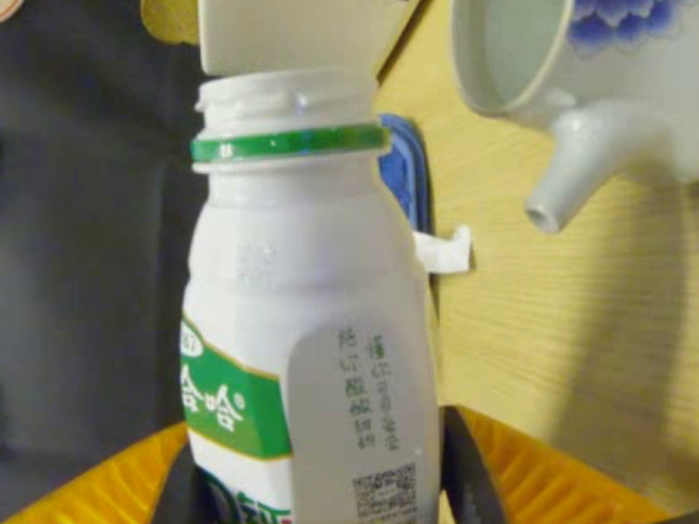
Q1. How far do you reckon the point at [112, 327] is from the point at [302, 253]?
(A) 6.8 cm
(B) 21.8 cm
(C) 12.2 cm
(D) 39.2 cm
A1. (D)

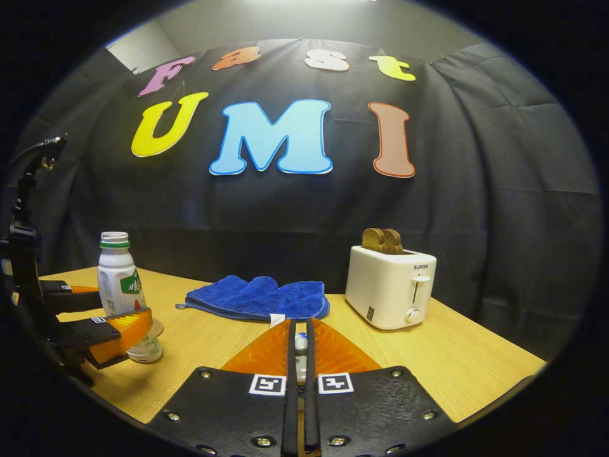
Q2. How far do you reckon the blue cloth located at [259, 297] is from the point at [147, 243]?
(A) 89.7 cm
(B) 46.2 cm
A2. (B)

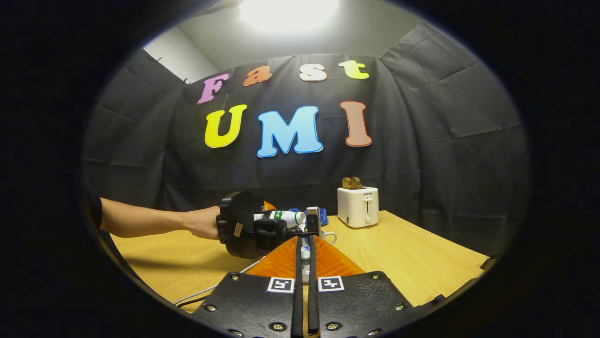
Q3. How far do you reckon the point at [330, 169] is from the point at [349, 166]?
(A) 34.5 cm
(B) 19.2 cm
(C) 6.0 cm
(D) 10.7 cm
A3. (D)

